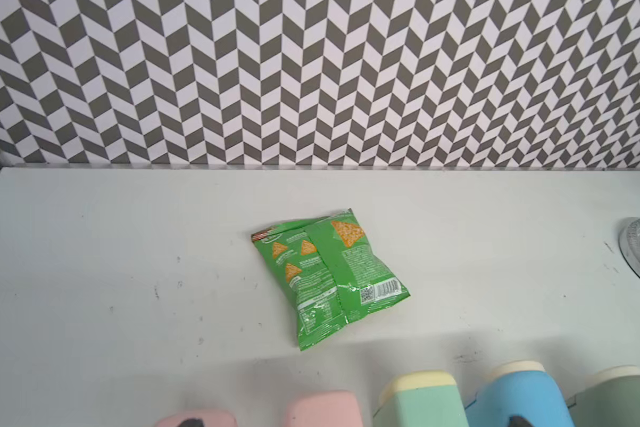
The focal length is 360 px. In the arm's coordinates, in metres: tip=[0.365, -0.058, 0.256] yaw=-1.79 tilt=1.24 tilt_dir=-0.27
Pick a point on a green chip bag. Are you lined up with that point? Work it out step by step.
Green chip bag: pixel (338, 285)
Where the gripper would land if it went straight down: below the image
Gap right in the image: about 0.036 m
Gap up in the image: about 0.180 m
Image right, in the arm's axes = (cos(yaw), sin(yaw)) = (cos(-1.79), sin(-1.79)) = (-0.217, -0.976)
Image up, in the arm's axes = (-sin(yaw), cos(yaw)) = (0.976, -0.217)
Move = gap right * image right + gap up * image up = 0.036 * (-0.217, -0.976) + 0.180 * (0.976, -0.217) = (0.168, -0.074) m
New position = tip + move = (0.365, -0.058) + (0.168, -0.074) = (0.533, -0.132) m
Distance to move = sqrt(0.168^2 + (-0.074)^2) = 0.184 m
Lined up (within 0.02 m)? 0.184 >= 0.02, so no
